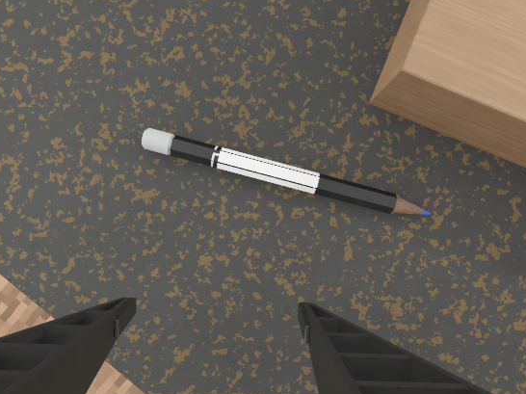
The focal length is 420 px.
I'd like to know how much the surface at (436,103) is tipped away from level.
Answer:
90 deg
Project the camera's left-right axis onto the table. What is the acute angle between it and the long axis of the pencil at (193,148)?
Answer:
15 deg
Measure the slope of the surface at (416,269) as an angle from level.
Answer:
0 deg
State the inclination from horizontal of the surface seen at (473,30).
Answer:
0 deg
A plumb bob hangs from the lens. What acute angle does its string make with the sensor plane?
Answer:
85 deg
